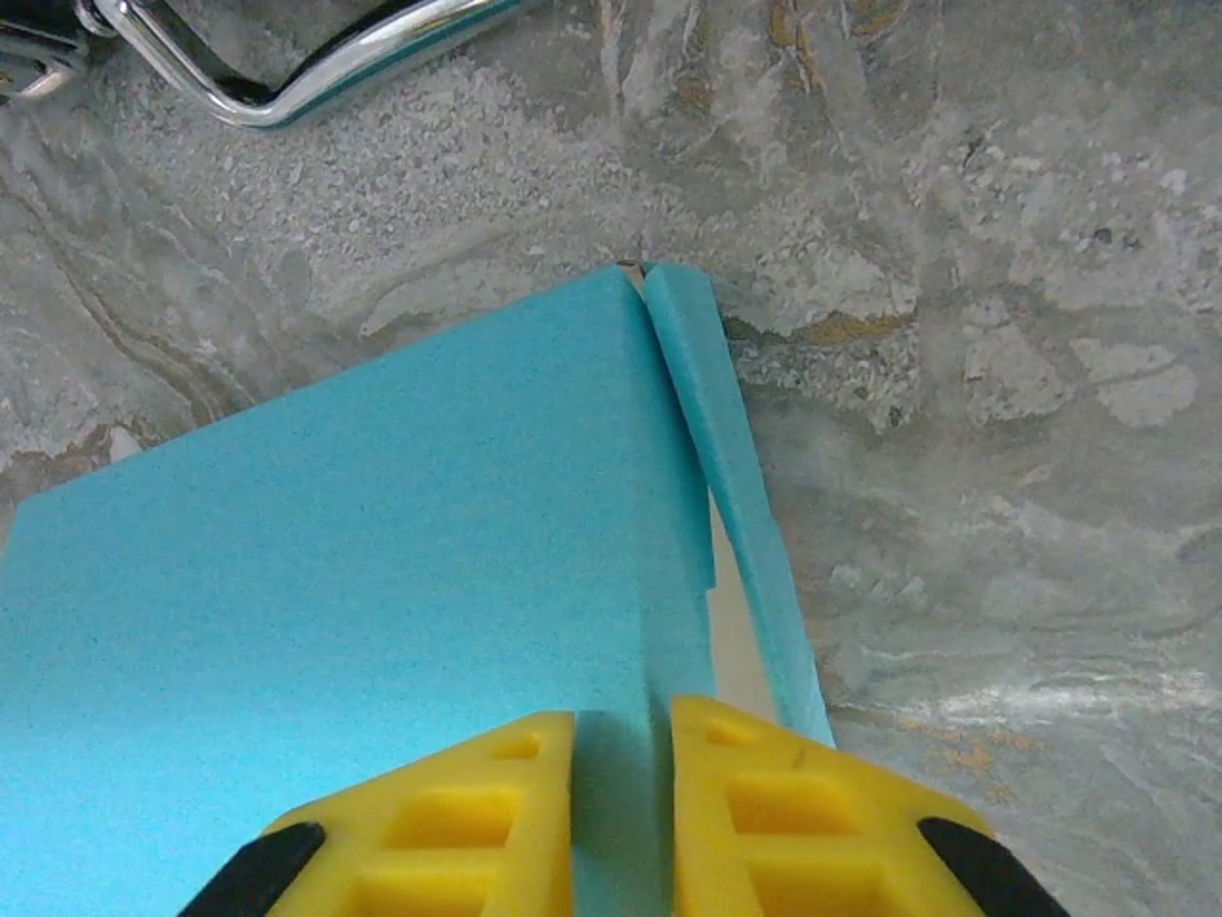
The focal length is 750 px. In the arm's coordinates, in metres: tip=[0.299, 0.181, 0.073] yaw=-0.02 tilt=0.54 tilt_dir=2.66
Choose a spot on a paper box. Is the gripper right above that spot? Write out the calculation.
Paper box: pixel (344, 574)
Going straight down, the gripper lands at: (622, 741)
Gap right in the image ≈ -0.060 m
Gap up in the image ≈ 0.009 m
Image right, in the arm's axes = (cos(yaw), sin(yaw)) = (cos(-0.02), sin(-0.02)) = (1.000, -0.020)
Image up, in the arm's axes = (-sin(yaw), cos(yaw)) = (0.020, 1.000)
Move = gap right · image right + gap up · image up = -0.060 · (1.000, -0.020) + 0.009 · (0.020, 1.000) = (-0.060, 0.010) m
Target = tip + move = (0.299, 0.181) + (-0.060, 0.010) = (0.239, 0.191) m
Length of the move = √((-0.060)² + 0.010²) = 0.061 m
Lined up (within 0.02 m)? 0.061 ≥ 0.02, so no
